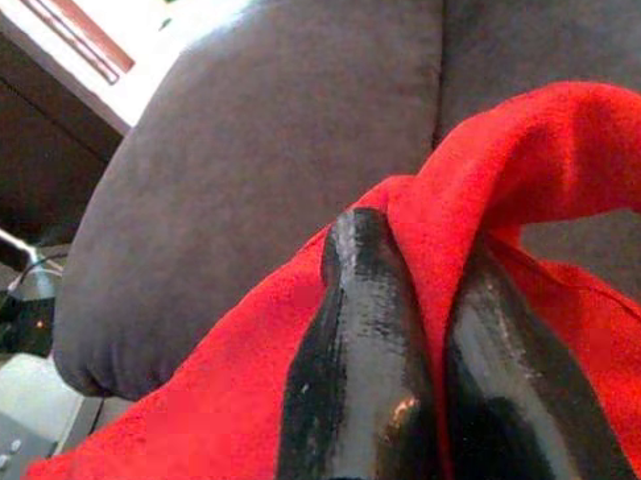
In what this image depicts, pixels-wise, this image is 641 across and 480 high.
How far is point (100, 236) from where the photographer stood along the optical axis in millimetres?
377

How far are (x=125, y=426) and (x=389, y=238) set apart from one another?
3.51 inches

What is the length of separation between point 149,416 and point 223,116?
0.301 meters

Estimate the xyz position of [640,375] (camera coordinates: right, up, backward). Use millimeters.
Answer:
(61, -26, -98)

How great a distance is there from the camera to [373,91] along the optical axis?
41.2cm

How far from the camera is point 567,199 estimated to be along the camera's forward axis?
8.8 cm

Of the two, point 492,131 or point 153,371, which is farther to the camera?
point 153,371

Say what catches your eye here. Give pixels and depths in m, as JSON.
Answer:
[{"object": "red pillow", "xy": [569, 284], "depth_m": 0.107}, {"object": "armrest", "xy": [267, 127], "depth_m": 0.378}]

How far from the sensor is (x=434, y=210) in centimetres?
7.3

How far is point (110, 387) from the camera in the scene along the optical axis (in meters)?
0.363

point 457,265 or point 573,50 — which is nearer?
point 457,265

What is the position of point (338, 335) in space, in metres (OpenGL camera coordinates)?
(0.002, -0.011, -0.060)

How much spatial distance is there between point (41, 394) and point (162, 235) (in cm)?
42.8

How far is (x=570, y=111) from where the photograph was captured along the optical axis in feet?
0.262

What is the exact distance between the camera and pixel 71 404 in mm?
628

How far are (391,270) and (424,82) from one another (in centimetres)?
42.0

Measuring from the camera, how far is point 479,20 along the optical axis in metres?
0.501

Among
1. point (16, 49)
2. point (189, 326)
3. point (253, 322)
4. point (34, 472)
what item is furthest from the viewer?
point (16, 49)
